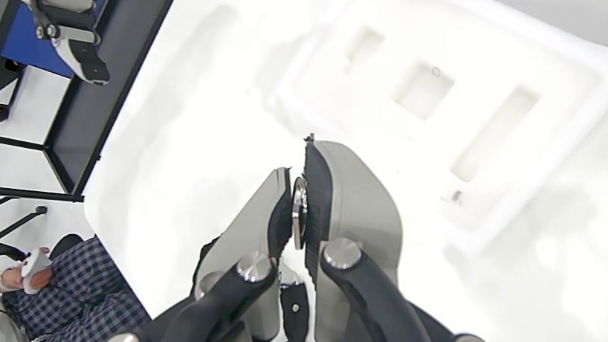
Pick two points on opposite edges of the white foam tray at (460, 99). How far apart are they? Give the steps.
Actual span ≈ 30.4 cm
Opposite edges: (331, 8), (558, 166)
Span in pixels = √((558 - 331)² + (166 - 8)²) = 277 px
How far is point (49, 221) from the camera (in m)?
2.047
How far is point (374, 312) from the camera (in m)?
0.073
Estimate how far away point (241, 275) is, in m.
0.081
